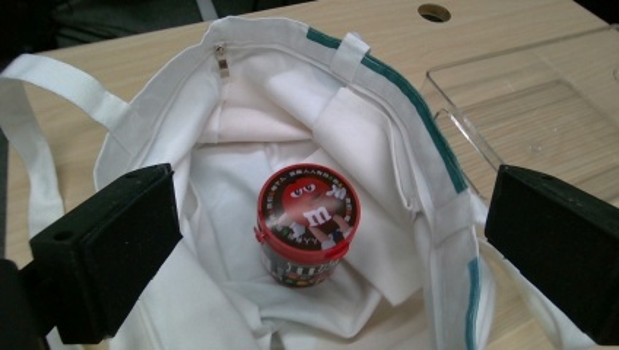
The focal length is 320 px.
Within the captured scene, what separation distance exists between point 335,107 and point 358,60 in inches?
1.72

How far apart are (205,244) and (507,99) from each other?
37.8 centimetres

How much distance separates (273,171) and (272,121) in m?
0.05

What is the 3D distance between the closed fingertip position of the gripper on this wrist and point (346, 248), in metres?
0.09

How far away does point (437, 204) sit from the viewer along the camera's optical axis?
0.20m

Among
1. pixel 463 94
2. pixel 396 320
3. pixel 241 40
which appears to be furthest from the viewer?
pixel 463 94

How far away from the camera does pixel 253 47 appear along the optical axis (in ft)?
0.96

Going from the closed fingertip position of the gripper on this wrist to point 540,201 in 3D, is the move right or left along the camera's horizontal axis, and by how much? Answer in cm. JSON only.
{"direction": "right", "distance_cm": 4.4}

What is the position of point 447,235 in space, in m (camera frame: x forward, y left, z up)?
(0.182, -0.081, -0.035)

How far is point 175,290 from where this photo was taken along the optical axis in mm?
188

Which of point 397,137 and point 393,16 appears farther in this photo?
point 393,16

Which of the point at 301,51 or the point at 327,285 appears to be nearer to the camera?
the point at 327,285

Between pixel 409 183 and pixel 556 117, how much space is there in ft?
0.90

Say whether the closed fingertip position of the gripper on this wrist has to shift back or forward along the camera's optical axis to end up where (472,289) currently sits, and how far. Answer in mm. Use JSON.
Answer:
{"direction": "forward", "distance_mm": 36}

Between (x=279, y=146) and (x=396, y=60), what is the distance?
20.8 cm

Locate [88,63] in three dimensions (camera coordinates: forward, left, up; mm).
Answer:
(370, 260, 131)

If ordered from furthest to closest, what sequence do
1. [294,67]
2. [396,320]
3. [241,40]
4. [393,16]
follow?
[393,16] → [294,67] → [241,40] → [396,320]

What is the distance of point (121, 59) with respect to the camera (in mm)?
378

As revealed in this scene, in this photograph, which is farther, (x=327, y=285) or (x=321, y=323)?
(x=327, y=285)

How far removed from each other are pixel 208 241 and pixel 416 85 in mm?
297

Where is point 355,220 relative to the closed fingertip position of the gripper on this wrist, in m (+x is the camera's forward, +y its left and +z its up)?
(0.082, -0.018, -0.022)

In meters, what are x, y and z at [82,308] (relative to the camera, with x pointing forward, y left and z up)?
(0.059, 0.043, -0.025)

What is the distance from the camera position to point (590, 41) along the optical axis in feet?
1.52

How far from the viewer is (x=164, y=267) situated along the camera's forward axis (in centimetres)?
19.5

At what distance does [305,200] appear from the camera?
7.69 inches

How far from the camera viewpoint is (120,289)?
68 mm

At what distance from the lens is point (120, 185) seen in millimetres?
79
